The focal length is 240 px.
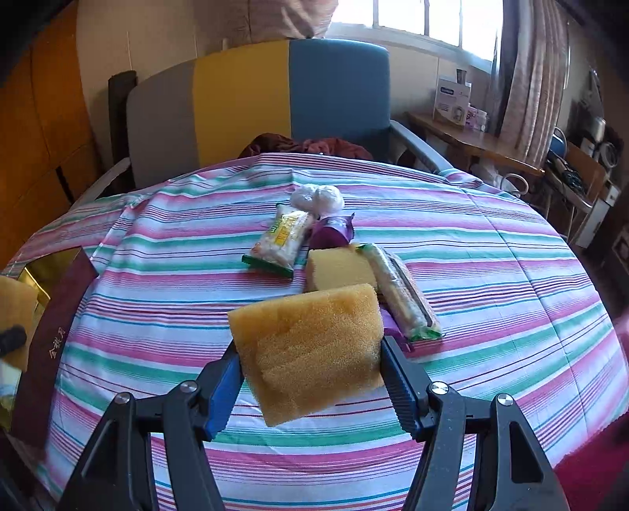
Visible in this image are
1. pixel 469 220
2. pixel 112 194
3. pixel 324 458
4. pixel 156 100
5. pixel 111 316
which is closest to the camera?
pixel 324 458

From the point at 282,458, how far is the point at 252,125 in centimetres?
93.4

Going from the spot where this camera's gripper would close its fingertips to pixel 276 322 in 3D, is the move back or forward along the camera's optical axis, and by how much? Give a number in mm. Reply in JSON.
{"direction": "back", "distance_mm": 24}

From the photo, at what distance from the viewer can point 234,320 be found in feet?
0.34

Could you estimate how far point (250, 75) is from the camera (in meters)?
0.63

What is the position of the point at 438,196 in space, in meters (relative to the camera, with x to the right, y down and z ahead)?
(0.221, -0.138, 0.368)

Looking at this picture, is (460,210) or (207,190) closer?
(460,210)

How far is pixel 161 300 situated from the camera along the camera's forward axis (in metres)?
0.23

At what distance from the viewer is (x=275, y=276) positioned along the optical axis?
25.1cm

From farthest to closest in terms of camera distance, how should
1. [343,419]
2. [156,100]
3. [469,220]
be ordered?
[156,100], [469,220], [343,419]

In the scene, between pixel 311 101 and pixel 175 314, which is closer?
pixel 175 314

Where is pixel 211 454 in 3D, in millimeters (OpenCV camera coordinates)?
(-74, 132, 130)

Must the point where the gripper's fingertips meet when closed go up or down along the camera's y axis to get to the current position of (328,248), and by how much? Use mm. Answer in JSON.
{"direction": "up", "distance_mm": 62}

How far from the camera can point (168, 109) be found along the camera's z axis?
66.7 cm

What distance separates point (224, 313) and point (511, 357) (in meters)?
0.29

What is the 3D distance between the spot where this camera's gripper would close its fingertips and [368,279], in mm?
95

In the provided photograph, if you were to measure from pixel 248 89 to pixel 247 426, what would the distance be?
95.1cm

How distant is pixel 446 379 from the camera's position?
0.552ft

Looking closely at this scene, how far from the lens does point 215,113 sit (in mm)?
703

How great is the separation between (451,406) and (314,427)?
0.12 m

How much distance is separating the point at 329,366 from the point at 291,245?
17.2 centimetres

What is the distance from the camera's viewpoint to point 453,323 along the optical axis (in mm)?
206

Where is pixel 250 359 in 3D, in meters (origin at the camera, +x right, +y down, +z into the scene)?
(-0.028, 0.038, 0.101)

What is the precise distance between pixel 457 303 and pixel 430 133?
86.2 centimetres

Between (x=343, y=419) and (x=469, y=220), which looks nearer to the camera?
(x=343, y=419)

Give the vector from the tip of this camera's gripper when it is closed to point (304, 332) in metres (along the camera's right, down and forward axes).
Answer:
(-0.005, -0.011, -0.024)

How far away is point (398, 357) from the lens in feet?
0.31
